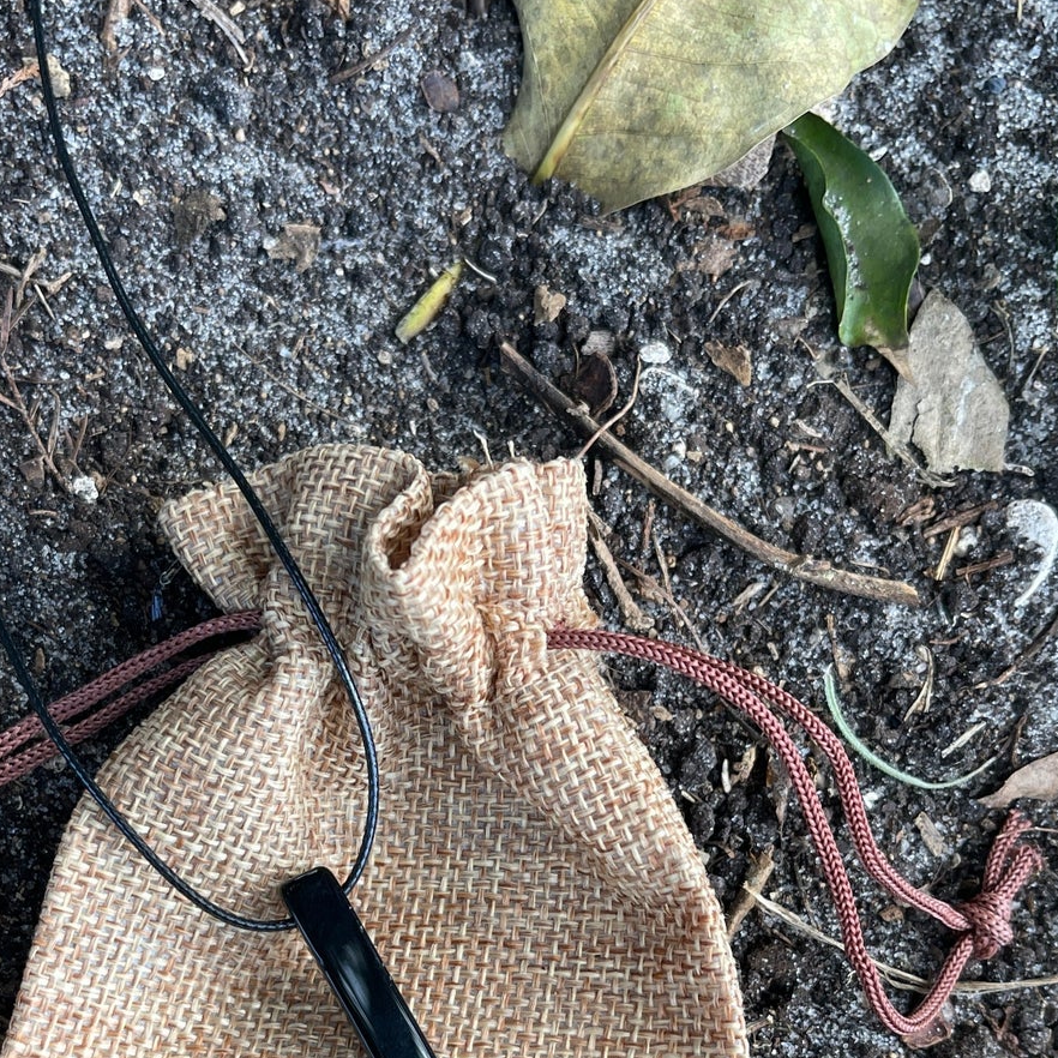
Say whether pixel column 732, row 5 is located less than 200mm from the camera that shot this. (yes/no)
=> No.
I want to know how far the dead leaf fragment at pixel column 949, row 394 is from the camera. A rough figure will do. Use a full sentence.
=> The camera sees the dead leaf fragment at pixel column 949, row 394 at a depth of 247mm.
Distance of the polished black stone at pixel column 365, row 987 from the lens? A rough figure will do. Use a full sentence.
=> Along the camera's viewing axis, the polished black stone at pixel column 365, row 987 is 220mm out.
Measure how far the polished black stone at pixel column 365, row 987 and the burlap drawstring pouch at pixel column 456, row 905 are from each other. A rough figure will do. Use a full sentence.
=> Measured in 3D, the distance from the polished black stone at pixel column 365, row 987 to the burlap drawstring pouch at pixel column 456, row 905 is 18mm.
